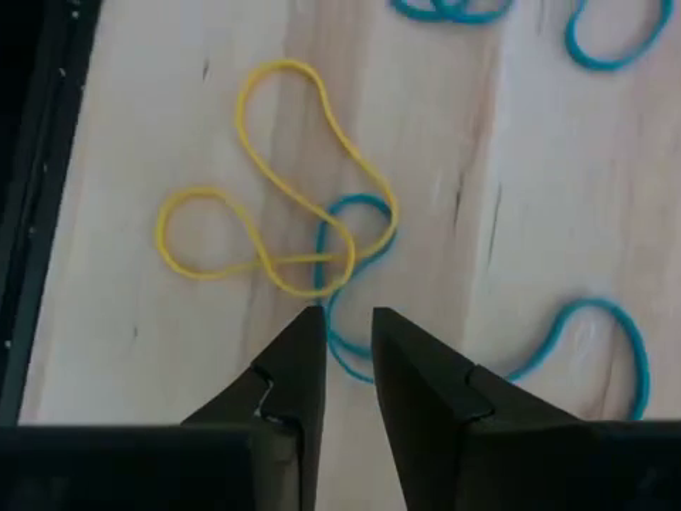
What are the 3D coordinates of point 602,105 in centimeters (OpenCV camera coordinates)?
(8.3, -4.8, 15.2)

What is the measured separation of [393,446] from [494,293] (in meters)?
0.071

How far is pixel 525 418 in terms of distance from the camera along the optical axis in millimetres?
63

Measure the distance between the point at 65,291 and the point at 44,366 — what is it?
0.086 ft

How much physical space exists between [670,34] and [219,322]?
0.172m

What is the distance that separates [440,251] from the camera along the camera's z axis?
0.149 m

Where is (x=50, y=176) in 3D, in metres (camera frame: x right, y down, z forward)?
(-0.101, -0.027, 0.154)

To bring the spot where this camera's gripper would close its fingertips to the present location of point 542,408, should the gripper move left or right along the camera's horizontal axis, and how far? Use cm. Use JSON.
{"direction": "right", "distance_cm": 2.4}

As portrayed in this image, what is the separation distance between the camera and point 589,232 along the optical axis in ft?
0.488

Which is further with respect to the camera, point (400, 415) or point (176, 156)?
point (176, 156)

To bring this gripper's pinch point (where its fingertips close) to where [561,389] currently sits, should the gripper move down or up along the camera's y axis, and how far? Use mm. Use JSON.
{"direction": "down", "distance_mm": 23}

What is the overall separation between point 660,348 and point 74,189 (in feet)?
0.643

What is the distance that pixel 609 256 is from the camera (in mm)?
148

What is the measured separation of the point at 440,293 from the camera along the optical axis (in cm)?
14.8

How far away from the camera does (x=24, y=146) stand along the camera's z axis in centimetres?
15.3

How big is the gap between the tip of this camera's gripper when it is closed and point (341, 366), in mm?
42

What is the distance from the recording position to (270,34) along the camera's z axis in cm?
15.6

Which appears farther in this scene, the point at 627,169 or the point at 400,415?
the point at 627,169

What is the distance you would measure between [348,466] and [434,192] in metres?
0.091

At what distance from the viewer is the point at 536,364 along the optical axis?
0.476 ft

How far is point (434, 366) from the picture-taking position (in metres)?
0.077

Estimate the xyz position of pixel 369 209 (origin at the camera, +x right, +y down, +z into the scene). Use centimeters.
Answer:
(0.9, -1.5, 15.1)

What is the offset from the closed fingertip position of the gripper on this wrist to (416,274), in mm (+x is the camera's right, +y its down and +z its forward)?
(20, -12, 39)

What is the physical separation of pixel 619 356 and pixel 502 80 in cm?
9.4

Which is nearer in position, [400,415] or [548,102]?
[400,415]
